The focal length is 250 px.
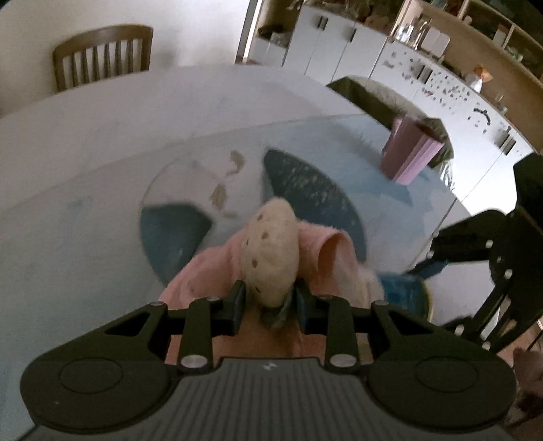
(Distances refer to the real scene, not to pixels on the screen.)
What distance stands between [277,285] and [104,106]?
1.398ft

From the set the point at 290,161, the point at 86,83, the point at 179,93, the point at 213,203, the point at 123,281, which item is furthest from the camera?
the point at 86,83

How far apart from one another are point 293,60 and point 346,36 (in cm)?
68.9

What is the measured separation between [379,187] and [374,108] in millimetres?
493

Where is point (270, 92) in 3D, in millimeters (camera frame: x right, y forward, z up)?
(3, 485, 283)

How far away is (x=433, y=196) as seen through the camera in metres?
0.41

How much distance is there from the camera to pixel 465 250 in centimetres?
18.2

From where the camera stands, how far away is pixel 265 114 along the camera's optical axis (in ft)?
1.35

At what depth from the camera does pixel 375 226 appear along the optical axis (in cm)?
30.4

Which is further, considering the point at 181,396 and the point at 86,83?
the point at 86,83

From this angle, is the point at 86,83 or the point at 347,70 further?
the point at 347,70

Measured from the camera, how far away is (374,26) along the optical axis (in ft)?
5.19

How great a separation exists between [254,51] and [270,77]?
8.764 feet

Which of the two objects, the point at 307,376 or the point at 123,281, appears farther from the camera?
the point at 123,281

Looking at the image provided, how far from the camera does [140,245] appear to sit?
210mm

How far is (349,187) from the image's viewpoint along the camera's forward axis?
1.117 feet

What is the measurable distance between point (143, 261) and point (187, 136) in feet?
0.64

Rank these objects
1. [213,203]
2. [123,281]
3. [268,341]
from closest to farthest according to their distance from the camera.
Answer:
[268,341], [123,281], [213,203]

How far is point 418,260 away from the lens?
0.29 m

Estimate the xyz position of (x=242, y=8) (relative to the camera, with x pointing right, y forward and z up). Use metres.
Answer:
(-0.142, 0.967, 1.149)

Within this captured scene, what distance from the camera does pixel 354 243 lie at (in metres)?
0.28

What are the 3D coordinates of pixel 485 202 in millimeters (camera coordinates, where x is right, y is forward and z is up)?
(1653, 1405, 183)

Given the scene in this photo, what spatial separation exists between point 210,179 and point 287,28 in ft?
9.42
